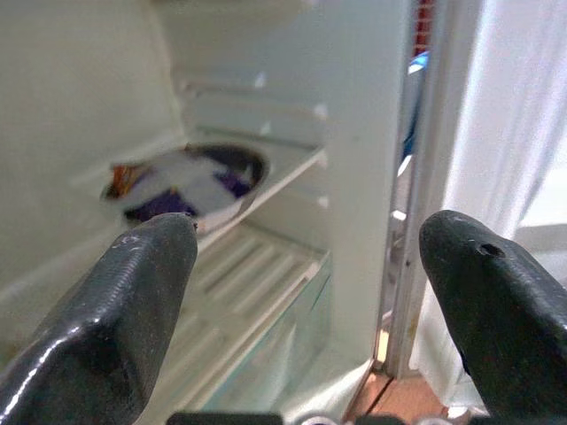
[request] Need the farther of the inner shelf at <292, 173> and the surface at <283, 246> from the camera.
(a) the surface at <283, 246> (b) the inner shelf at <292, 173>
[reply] (a) the surface at <283, 246>
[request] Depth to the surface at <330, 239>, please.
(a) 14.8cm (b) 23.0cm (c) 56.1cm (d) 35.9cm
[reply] (c) 56.1cm
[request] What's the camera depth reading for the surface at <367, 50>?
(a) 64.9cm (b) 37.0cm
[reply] (b) 37.0cm
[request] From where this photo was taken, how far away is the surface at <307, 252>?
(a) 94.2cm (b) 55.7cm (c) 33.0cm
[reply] (b) 55.7cm
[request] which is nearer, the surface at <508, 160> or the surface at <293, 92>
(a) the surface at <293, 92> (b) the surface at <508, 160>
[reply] (b) the surface at <508, 160>
